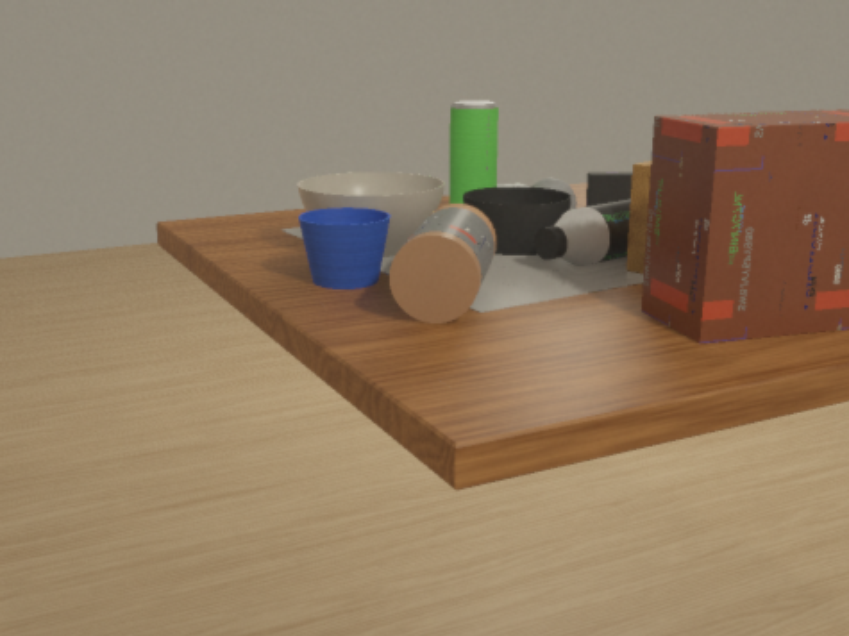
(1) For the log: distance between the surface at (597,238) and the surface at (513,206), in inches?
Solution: 4 inches
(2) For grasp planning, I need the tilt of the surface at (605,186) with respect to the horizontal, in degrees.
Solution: 90 degrees
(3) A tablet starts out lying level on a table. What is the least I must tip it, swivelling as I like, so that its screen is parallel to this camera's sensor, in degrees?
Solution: 73 degrees
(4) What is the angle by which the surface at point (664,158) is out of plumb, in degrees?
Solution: 0 degrees
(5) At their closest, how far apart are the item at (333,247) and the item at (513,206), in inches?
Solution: 5 inches
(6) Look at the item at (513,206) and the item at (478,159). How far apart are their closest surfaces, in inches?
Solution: 2 inches
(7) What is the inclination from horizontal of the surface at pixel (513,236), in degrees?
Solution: 76 degrees
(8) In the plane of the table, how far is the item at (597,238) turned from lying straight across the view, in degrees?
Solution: 39 degrees
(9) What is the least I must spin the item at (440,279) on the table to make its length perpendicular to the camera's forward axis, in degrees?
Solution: 81 degrees
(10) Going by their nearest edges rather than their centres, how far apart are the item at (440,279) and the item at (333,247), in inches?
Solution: 1 inch
